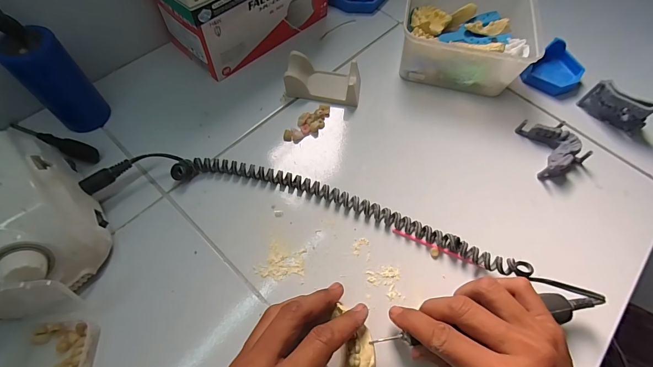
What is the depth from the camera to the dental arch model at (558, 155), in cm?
38.5
